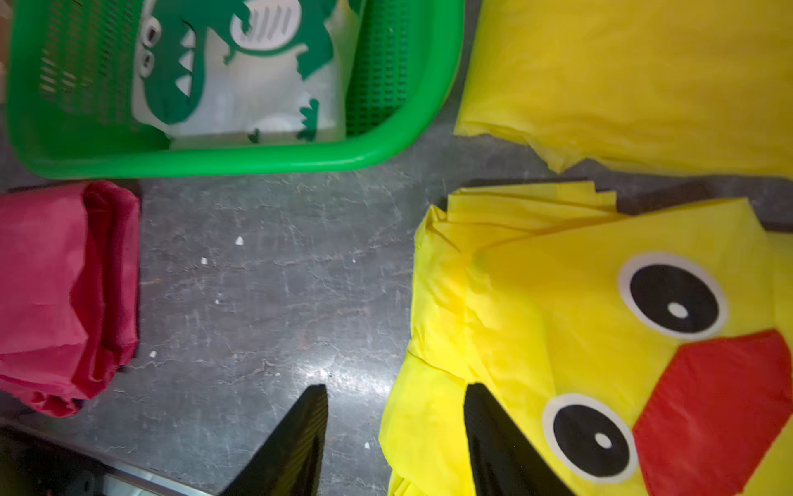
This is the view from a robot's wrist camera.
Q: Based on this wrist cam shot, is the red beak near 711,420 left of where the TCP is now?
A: no
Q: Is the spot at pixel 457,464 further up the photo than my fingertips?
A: no
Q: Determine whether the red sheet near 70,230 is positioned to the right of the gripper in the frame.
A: no
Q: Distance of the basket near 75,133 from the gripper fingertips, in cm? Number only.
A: 37.1
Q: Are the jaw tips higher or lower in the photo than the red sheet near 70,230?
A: lower
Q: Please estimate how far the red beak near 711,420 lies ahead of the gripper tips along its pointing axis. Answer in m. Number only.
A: 0.048
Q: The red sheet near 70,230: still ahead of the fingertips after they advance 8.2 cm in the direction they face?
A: yes
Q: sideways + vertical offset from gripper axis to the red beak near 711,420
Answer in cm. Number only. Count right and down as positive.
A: [19.8, 8.1]
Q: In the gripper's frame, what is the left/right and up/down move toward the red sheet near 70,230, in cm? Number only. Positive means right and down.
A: [-33.1, 2.6]
